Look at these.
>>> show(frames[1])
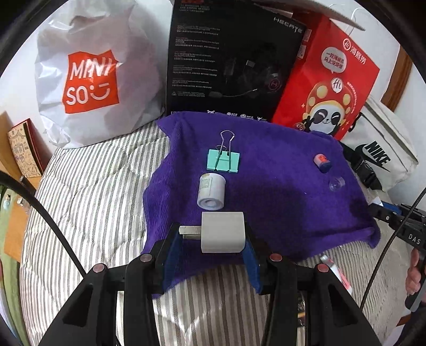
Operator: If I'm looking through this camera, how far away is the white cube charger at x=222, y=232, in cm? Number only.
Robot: 9.8
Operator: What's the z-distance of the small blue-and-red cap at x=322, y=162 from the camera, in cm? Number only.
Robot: 24.8
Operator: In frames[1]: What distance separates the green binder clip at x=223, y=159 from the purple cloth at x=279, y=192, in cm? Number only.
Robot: 9.1
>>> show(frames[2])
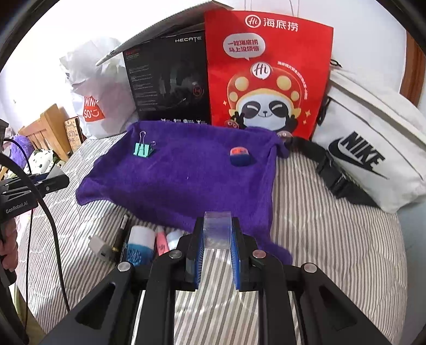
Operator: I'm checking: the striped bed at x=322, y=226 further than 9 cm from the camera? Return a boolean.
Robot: true
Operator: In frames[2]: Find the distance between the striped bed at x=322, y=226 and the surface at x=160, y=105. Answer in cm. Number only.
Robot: 42.5
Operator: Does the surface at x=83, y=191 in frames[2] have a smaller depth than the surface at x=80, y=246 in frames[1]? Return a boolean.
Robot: false
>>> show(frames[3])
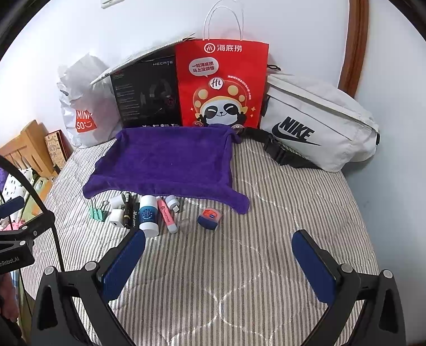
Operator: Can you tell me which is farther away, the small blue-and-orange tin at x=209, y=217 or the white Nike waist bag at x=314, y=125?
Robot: white Nike waist bag
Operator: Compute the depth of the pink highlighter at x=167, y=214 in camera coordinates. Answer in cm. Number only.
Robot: 31.2
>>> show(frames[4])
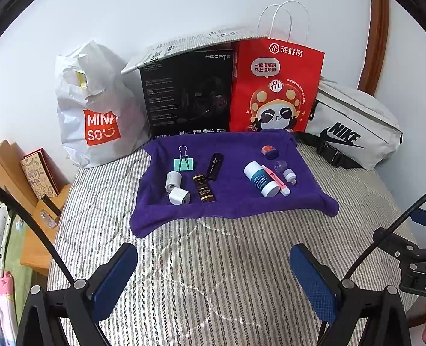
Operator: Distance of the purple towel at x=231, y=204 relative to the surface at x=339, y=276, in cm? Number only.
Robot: 23.7
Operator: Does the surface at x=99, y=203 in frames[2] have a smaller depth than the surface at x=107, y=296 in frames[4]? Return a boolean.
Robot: false
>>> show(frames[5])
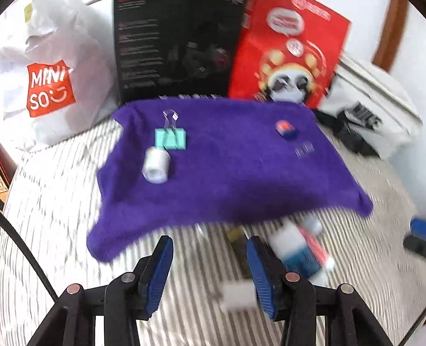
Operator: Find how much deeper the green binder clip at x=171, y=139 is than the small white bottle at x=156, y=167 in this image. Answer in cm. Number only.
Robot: 5.2
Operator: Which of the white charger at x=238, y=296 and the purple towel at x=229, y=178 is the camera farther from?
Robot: purple towel
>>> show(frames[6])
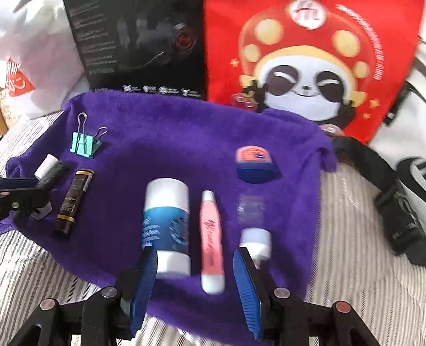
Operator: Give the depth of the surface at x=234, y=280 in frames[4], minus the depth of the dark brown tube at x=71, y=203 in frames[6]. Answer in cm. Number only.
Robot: 6.1
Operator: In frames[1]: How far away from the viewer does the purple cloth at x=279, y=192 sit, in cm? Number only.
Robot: 21.3
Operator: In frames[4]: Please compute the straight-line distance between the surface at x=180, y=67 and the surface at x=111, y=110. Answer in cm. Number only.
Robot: 17.4
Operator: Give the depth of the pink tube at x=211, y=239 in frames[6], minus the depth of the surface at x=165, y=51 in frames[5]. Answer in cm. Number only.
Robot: -10.3
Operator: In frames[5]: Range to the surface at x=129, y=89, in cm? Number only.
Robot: 29.5
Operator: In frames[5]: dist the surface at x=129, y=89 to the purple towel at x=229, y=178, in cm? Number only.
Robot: 23.6
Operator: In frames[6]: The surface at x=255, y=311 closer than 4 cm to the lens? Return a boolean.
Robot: false
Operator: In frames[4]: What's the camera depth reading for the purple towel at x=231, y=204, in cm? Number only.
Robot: 30.0
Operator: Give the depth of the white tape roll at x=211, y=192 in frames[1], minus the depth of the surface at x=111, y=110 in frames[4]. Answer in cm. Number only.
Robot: -14.9
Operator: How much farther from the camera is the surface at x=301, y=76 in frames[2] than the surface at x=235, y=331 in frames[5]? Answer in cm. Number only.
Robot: 10.3
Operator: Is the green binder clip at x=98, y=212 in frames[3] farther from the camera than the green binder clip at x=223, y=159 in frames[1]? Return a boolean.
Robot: true
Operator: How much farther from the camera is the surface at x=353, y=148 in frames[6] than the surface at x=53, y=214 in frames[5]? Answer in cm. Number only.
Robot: 3.9
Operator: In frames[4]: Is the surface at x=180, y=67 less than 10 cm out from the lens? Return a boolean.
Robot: false
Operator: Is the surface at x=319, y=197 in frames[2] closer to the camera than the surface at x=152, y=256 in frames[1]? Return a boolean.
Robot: false
